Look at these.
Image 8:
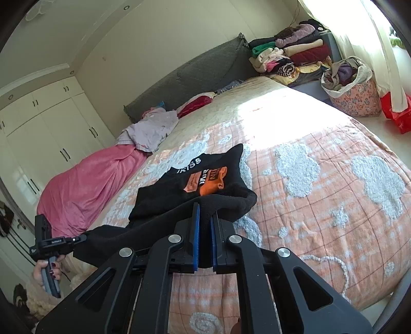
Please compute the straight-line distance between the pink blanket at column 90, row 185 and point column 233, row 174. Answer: 79.8 centimetres.
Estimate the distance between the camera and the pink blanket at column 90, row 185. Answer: 71.2 centimetres.
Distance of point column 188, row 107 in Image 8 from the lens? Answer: 169.9 centimetres.
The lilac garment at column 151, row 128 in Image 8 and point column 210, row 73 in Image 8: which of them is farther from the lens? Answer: Point column 210, row 73 in Image 8.
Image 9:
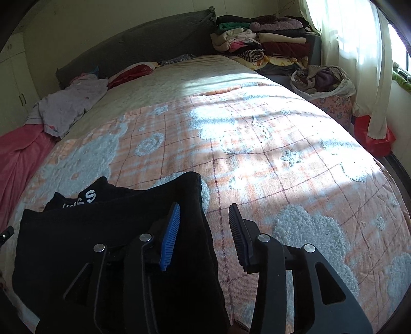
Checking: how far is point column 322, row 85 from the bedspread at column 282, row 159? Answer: 111.2 centimetres.
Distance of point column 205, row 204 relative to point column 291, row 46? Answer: 155.1 centimetres.
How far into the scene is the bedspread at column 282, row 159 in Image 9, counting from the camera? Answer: 20.3 centimetres.
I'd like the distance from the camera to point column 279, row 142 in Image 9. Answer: 23.1 centimetres.
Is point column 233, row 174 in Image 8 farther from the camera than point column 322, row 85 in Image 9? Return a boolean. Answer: False
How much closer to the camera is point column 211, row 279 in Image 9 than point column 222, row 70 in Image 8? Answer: 166.9 centimetres.
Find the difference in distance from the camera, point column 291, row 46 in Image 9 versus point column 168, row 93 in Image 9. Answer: 40.0 centimetres.
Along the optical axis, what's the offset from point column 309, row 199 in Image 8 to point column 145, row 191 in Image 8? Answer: 29.5 centimetres.
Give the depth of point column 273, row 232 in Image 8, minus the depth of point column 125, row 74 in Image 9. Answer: -89.1 centimetres.
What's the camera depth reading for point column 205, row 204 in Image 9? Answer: 17.5 centimetres.
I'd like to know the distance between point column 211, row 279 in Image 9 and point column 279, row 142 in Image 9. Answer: 21.6 centimetres.
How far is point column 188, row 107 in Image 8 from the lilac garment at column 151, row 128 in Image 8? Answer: 61.9 centimetres.
